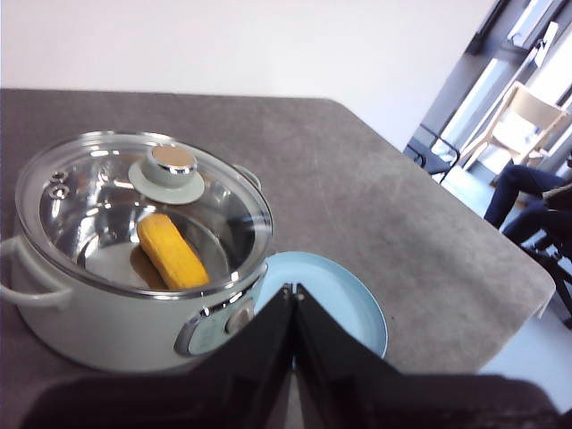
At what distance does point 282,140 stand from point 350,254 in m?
0.337

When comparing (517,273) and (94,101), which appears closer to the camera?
(94,101)

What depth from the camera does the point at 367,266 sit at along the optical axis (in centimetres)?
67.4

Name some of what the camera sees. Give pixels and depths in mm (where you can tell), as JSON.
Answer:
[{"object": "seated person", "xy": [508, 185]}, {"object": "yellow corn", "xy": [172, 249], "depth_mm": 432}]

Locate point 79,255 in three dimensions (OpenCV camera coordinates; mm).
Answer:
(-222, 42, 426)

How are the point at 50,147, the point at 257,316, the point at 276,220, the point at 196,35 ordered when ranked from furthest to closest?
1. the point at 196,35
2. the point at 276,220
3. the point at 50,147
4. the point at 257,316

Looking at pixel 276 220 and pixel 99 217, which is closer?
pixel 99 217

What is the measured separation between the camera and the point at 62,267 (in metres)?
0.310

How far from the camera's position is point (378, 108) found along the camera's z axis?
1446mm

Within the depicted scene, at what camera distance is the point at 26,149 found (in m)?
0.584

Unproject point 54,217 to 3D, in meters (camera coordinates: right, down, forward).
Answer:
(-0.219, 0.002, 0.376)

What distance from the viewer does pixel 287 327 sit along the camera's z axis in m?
0.107

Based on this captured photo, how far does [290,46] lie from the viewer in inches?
39.36

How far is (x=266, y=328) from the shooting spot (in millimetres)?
98

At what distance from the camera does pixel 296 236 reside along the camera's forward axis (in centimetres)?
66.5

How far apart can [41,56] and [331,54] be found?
69.1cm

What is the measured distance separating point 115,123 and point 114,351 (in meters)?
0.481

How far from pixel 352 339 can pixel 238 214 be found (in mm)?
392
